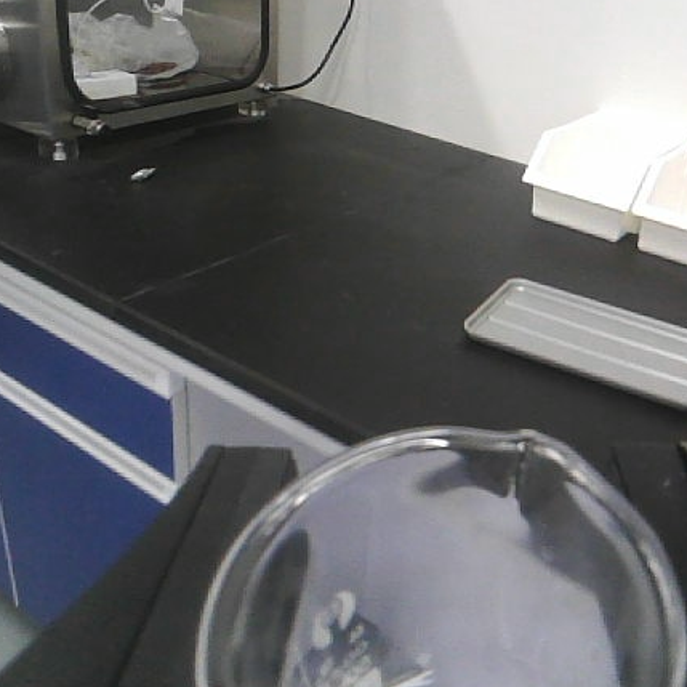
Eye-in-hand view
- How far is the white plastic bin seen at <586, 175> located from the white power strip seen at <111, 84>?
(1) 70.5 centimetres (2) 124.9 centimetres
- 1
